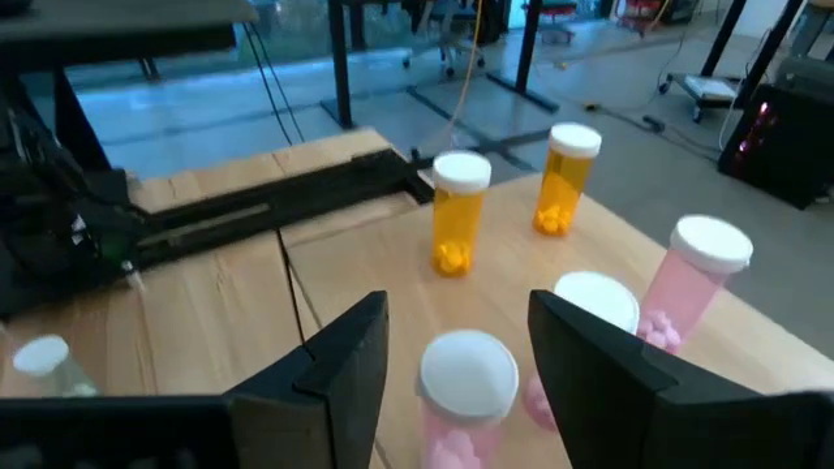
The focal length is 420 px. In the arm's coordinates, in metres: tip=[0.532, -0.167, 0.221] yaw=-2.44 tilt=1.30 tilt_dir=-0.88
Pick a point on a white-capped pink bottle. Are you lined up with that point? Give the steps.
White-capped pink bottle: pixel (464, 399)
Where the gripper would land if it went straight down: (461, 343)
Offset right in the image: about 0.000 m
Offset up in the image: about -0.016 m
Image right, in the arm's axes = (cos(yaw), sin(yaw)) = (cos(-2.44), sin(-2.44)) = (-0.764, -0.645)
Image up, in the arm's axes = (-sin(yaw), cos(yaw)) = (0.645, -0.764)
Move = offset right * image right + offset up * image up = 0.000 * (-0.764, -0.645) + (-0.016) * (0.645, -0.764) = (-0.010, 0.012) m
Goal = tip + move = (0.532, -0.167) + (-0.010, 0.012) = (0.522, -0.155) m
Length of the move = sqrt((-0.010)^2 + 0.012^2) = 0.016 m
Lined up (within 0.02 m)? 0.016 < 0.02, so yes
